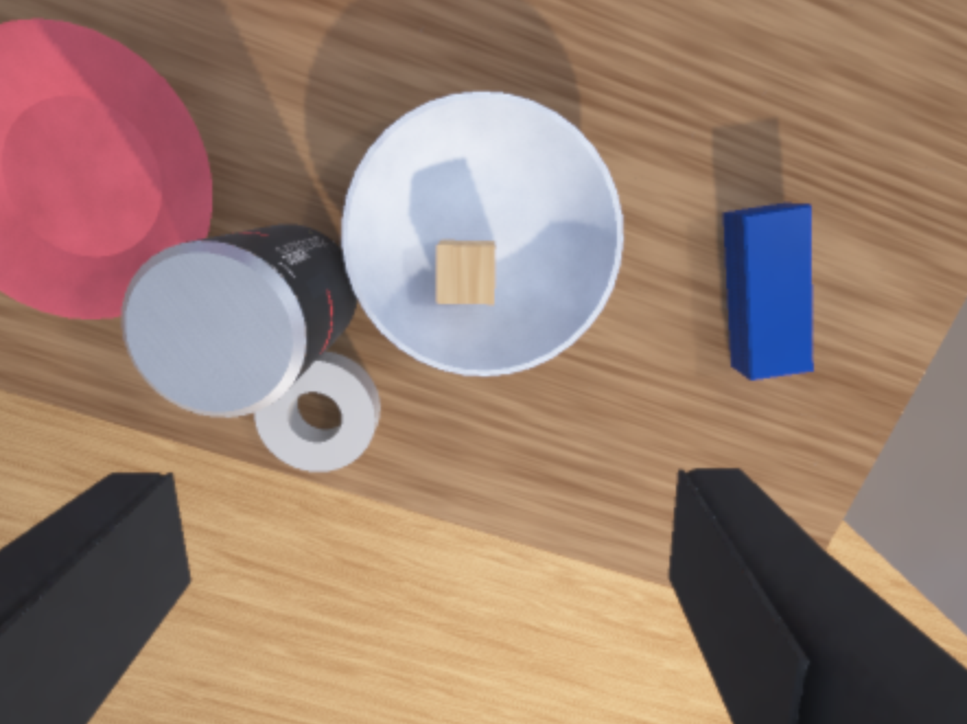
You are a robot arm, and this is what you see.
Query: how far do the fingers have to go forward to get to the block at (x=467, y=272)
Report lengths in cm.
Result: approx. 22 centimeters
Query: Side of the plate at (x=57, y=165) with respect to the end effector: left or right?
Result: left
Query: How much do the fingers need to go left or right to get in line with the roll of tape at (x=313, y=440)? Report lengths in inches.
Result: 4 inches to the left
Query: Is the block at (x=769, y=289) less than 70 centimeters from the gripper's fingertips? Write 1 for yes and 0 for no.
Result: 1
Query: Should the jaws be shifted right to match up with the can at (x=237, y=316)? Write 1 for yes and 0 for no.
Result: 0
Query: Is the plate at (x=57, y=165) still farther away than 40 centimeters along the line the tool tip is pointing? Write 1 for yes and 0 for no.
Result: 0
